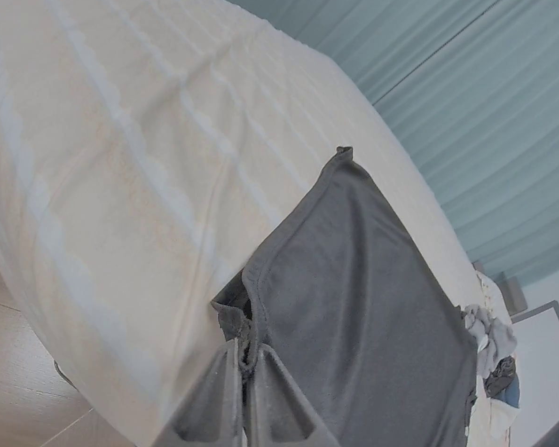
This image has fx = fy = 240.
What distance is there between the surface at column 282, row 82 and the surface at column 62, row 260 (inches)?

16.2 inches

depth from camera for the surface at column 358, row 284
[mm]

240 millimetres

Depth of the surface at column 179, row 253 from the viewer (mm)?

135 millimetres

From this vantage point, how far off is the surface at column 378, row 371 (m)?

0.204 metres

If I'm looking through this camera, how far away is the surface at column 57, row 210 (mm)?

96 millimetres

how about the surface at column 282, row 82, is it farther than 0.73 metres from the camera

No

